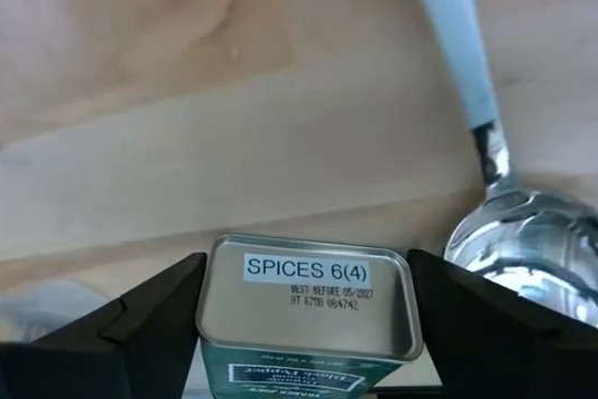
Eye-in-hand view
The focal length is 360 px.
Q: lateral offset of the spoon from the end effector's fingertips. Answer in centimetres.
Answer: 5.0 centimetres right.
Depth to the tin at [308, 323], please. Answer in centimetres.
Answer: Roughly 9.1 centimetres.
Up-down offset from the TCP line to the tin, per the wrist camera? Answer in centimetres.
Answer: 0.4 centimetres down.
